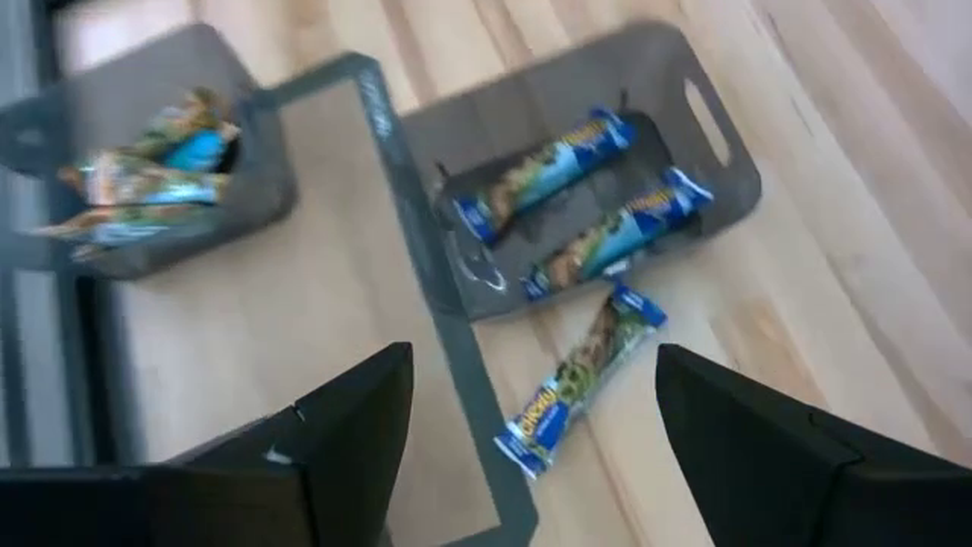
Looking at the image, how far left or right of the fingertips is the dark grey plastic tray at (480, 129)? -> left by 1.8 cm
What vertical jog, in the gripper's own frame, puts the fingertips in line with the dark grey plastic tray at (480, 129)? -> up by 3.5 cm
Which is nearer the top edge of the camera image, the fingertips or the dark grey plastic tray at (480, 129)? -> the dark grey plastic tray at (480, 129)
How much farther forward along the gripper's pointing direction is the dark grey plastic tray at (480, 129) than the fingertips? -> 27.7 cm
